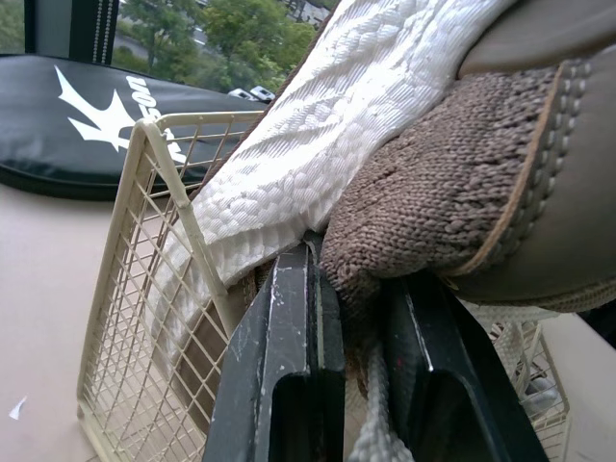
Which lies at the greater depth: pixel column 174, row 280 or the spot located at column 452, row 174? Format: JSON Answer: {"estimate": "pixel column 174, row 280"}
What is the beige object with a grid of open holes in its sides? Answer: It is a basket.
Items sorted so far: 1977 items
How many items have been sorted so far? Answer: So far, 1977 items have been sorted.
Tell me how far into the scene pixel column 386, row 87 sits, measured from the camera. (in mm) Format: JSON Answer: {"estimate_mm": 83}
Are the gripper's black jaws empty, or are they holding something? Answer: The jaws are holding something.
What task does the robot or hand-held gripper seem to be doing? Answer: Moving an item into or out of a basket
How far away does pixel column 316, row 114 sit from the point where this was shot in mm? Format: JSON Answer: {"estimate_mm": 97}
